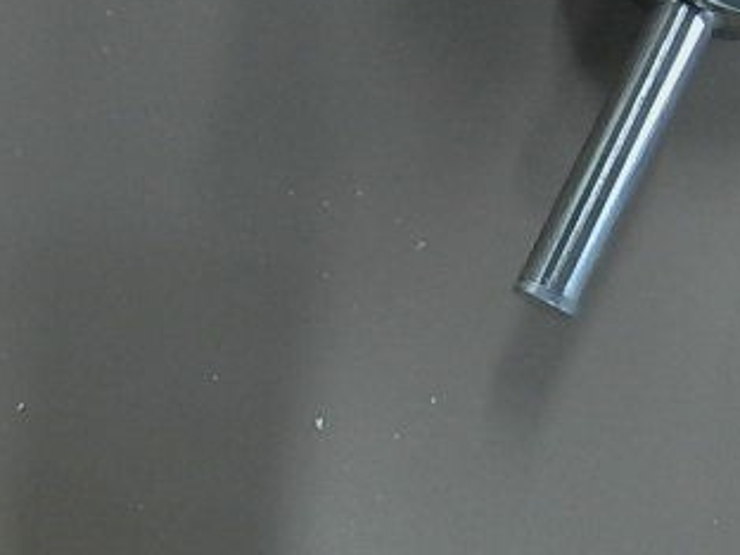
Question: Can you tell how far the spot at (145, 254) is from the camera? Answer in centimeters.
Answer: 35.5

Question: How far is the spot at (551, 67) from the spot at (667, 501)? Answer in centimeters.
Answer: 14.2

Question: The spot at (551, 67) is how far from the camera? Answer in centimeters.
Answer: 35.1

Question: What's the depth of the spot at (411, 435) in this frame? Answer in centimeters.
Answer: 35.3

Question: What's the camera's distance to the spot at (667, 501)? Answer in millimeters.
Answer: 351

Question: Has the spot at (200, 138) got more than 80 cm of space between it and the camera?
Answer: no

